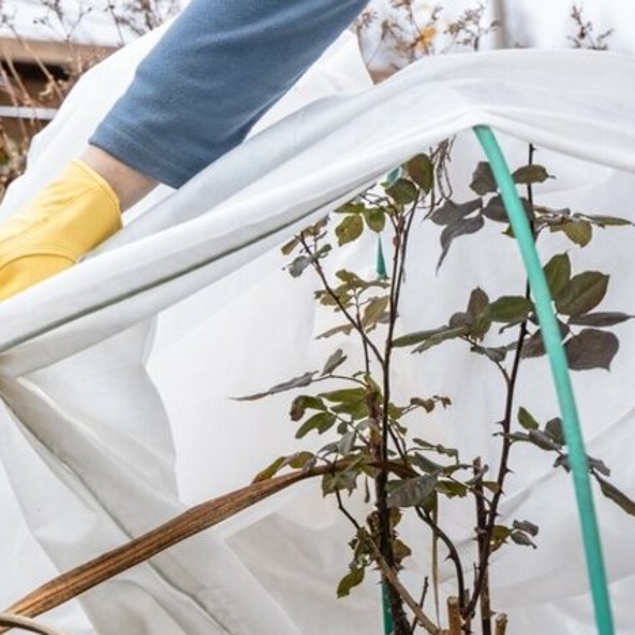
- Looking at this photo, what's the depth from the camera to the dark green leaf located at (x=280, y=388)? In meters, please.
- Around 2.041 m.
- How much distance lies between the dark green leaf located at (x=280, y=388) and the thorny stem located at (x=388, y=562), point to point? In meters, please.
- Roughly 0.208 m in a straight line.
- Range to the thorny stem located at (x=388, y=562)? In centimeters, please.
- Somewhere near 209.6 cm.
